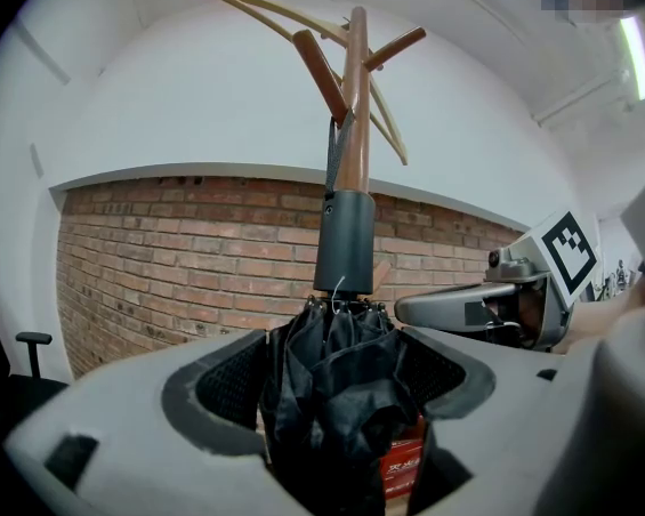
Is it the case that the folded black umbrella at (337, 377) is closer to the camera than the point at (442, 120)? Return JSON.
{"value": true}
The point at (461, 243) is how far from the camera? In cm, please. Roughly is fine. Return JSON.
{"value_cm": 63}
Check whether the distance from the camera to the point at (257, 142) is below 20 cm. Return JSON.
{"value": false}
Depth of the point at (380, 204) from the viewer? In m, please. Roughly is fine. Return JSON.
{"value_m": 0.59}
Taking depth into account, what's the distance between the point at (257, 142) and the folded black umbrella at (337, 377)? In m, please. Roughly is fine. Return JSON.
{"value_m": 0.55}
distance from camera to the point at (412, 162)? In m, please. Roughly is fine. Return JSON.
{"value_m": 0.46}
